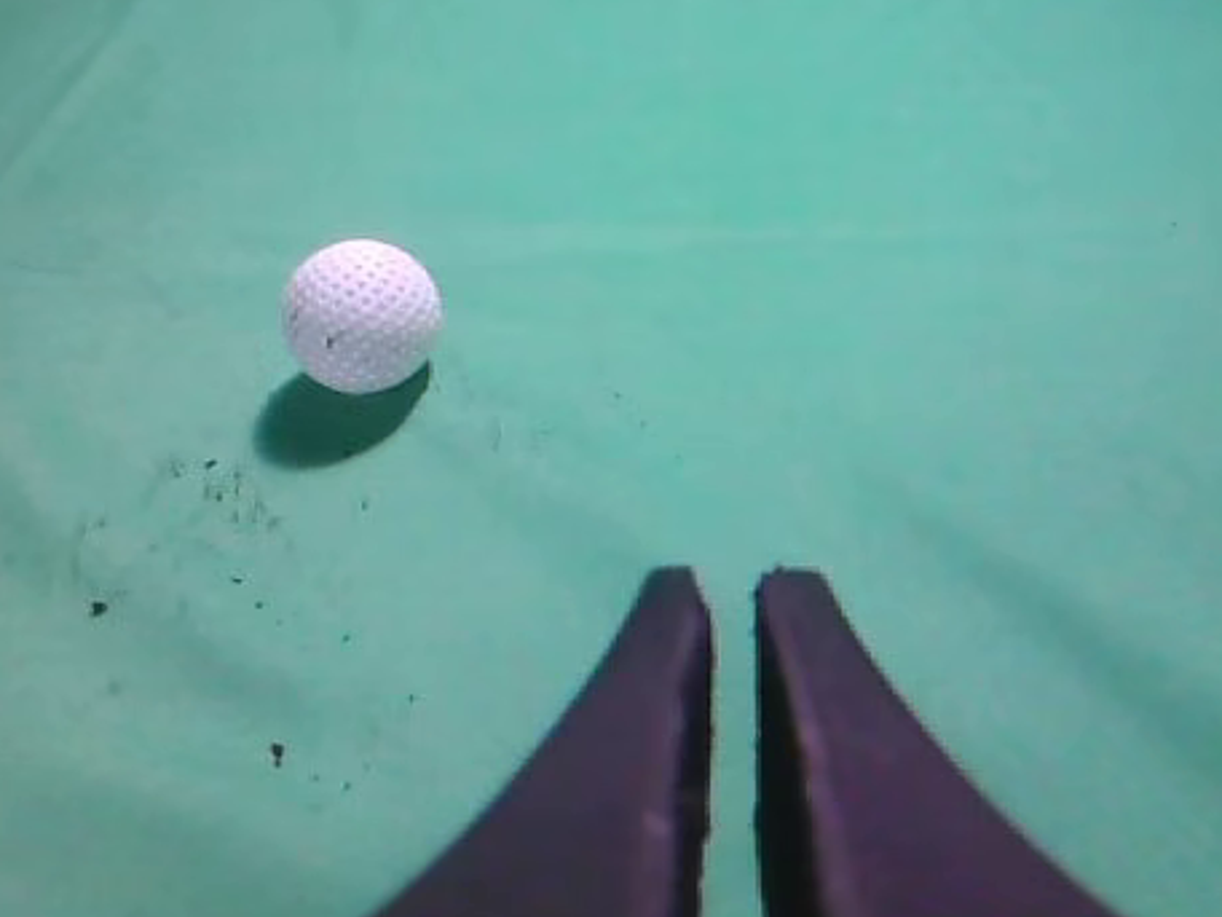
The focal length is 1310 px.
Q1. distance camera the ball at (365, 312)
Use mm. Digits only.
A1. 322

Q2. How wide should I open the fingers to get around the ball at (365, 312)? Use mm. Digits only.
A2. 39

